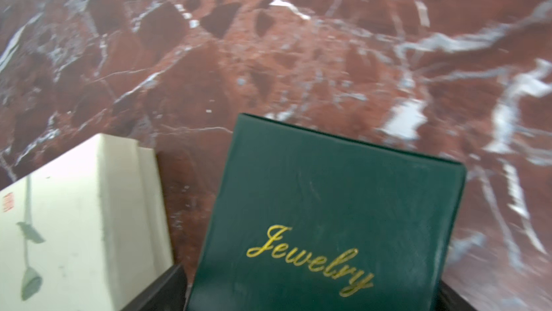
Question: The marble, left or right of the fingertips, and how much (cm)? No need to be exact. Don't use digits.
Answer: seven centimetres right

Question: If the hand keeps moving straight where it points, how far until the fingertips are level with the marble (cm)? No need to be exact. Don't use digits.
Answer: five centimetres

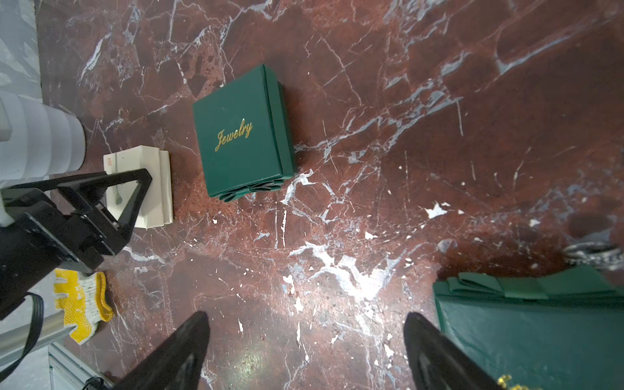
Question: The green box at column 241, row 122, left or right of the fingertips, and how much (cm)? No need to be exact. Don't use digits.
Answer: five centimetres left

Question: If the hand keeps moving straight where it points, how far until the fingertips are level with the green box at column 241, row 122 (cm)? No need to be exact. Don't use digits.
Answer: thirteen centimetres

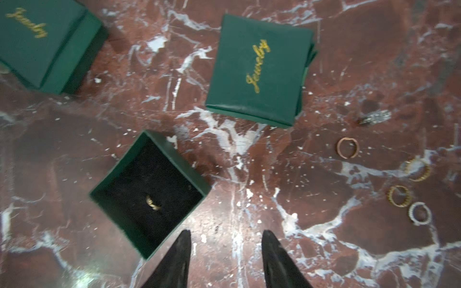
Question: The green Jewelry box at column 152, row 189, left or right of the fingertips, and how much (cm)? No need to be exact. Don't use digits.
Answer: seven centimetres left

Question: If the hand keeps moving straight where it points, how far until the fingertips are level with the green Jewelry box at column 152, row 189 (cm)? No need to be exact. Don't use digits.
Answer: seven centimetres

